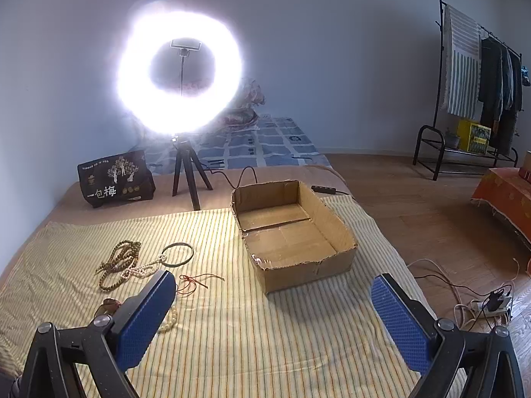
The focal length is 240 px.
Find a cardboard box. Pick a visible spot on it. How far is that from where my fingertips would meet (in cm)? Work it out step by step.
Where the fingertips would meet: pixel (272, 268), depth: about 12.9 cm
Cardboard box: pixel (295, 241), depth: about 46.5 cm
Forward = object depth - fingertip depth = 46.5 - 12.9 = 33.6 cm
Right of the fingertips: about 4.9 cm
Down from the fingertips: about 4.1 cm
Total distance = sqrt(forward^2 + right^2 + down^2) = sqrt(33.6^2 + 4.9^2 + 4.1^2) = 34.2 cm
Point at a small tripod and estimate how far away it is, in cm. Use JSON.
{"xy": [187, 155], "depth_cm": 56.4}
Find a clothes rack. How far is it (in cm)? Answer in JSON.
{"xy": [470, 169], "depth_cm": 178.5}
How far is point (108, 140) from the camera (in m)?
0.95
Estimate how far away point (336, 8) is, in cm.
132.2
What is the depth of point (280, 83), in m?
1.65
